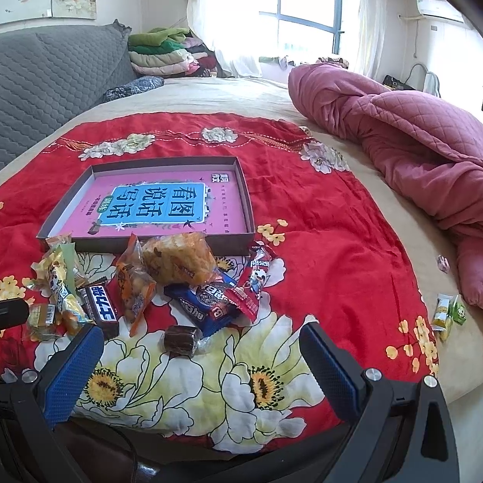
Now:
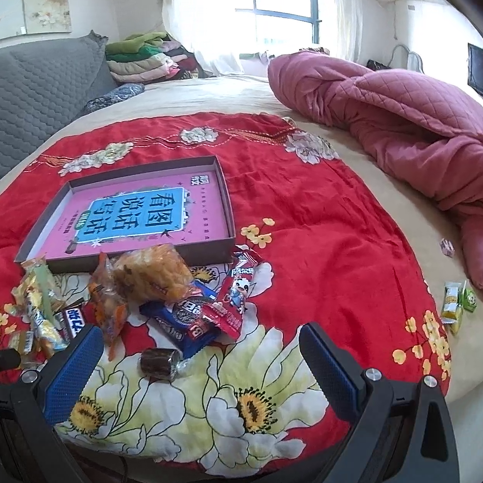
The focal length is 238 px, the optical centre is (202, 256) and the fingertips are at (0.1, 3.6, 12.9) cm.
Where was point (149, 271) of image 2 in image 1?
[180, 255]
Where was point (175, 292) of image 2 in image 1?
[201, 276]
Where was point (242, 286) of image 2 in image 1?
[260, 276]
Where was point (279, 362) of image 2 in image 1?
[288, 345]
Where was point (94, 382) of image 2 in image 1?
[115, 356]
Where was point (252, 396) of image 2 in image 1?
[263, 374]
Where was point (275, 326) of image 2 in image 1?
[285, 314]
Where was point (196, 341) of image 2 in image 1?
[216, 322]
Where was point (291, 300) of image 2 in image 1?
[300, 294]
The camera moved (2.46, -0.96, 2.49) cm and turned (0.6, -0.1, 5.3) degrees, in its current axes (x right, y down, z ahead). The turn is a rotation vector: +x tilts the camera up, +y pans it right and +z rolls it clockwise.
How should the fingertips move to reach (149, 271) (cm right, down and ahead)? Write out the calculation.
In image 1: (180, 255)
Lens distortion: small
Corrected for the turn = (180, 255) rotated by (-0.6, 0.1, -5.3) degrees = (181, 260)
Parallax in x = 181 - 149 = 32 px
Pixels from centre = 181 - 202 = -21 px
Depth = (focal length * move right - pixels from centre * move ahead) / parallax = (238 * 2.46 - (-21) * 2.49) / 32 = (585.48 - (-52.29)) / 32 = 637.77 / 32 = 19.9 cm
Right of the camera ~ -4.6 cm
Down from the camera ~ 1.3 cm
From the fingertips = (right, down, depth) - fingertips = (-4.6, 1.3, 19.9) - (0.1, 3.6, 12.9) = (-4.7, -2.3, 7.0) cm
Is that point where the fingertips would close? no
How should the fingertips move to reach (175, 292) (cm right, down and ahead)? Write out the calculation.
In image 1: (201, 276)
Lens distortion: small
Corrected for the turn = (201, 276) rotated by (-0.6, 0.1, -5.3) degrees = (203, 278)
Parallax in x = 203 - 175 = 28 px
Pixels from centre = 203 - 202 = 1 px
Depth = (focal length * move right - pixels from centre * move ahead) / parallax = (238 * 2.46 - 1 * 2.49) / 28 = (585.48 - 2.49) / 28 = 582.99 / 28 = 20.8 cm
Right of the camera ~ -2.5 cm
Down from the camera ~ 3.2 cm
From the fingertips = (right, down, depth) - fingertips = (-2.5, 3.2, 20.8) - (0.1, 3.6, 12.9) = (-2.6, -0.4, 7.9) cm
Is that point where the fingertips would close? no
